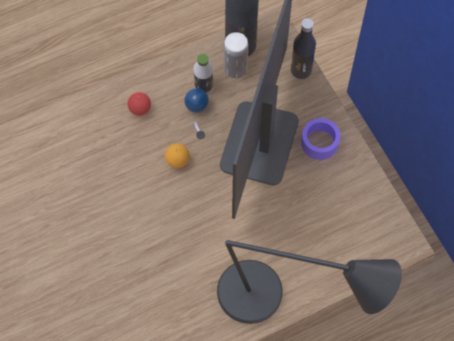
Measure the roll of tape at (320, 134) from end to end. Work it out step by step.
Real size ~ 10.8 cm
Edge pixels: (320, 118), (320, 159)
Size in the image = 159 - 118 = 41 px
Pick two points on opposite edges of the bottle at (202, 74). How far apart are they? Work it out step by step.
Real size ~ 4.9 cm
Edge pixels: (194, 74), (212, 74)
Size in the image = 212 - 194 = 18 px
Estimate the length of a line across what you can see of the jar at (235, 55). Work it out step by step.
Real size ~ 6.2 cm
Edge pixels: (224, 55), (247, 55)
Size in the image = 247 - 224 = 23 px
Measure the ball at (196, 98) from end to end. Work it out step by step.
Real size ~ 6.4 cm
Edge pixels: (196, 88), (196, 112)
Size in the image = 112 - 88 = 24 px
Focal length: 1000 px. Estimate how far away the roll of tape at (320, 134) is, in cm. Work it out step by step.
Depth = focal length * real size / size in the image = 1000 * 10.8 / 41 = 263.4 cm
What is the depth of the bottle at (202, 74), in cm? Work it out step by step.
Depth = focal length * real size / size in the image = 1000 * 4.9 / 18 = 272.2 cm
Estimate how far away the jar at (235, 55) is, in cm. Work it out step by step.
Depth = focal length * real size / size in the image = 1000 * 6.2 / 23 = 269.6 cm
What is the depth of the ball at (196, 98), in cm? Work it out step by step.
Depth = focal length * real size / size in the image = 1000 * 6.4 / 24 = 266.7 cm
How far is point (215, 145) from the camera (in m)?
2.674
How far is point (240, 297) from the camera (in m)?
2.479
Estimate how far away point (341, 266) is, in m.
2.134
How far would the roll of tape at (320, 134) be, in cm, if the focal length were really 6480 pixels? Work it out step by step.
Depth = focal length * real size / size in the image = 6480 * 10.8 / 41 = 1706.9 cm
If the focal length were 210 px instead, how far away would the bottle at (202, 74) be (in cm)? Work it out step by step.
Depth = focal length * real size / size in the image = 210 * 4.9 / 18 = 57.2 cm
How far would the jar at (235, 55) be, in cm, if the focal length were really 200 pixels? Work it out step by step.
Depth = focal length * real size / size in the image = 200 * 6.2 / 23 = 53.9 cm
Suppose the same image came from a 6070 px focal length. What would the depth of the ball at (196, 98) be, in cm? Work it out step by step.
Depth = focal length * real size / size in the image = 6070 * 6.4 / 24 = 1618.7 cm
